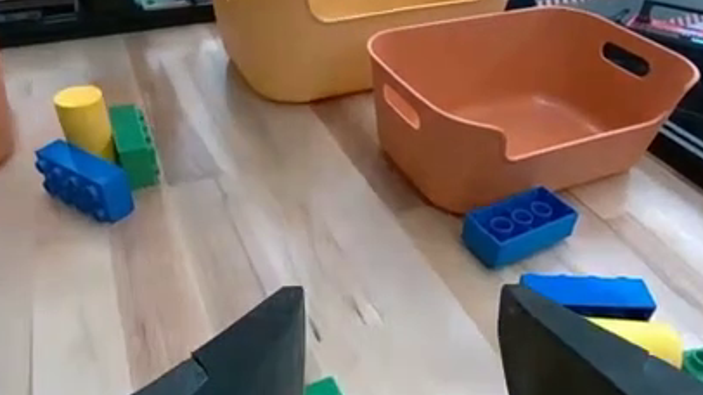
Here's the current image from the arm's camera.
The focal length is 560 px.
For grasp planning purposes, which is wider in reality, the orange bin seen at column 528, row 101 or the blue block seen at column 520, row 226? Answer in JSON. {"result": "orange bin"}
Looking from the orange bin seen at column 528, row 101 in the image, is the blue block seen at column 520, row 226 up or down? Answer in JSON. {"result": "down"}
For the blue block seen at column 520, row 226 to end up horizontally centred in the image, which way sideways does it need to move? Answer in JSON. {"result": "left"}
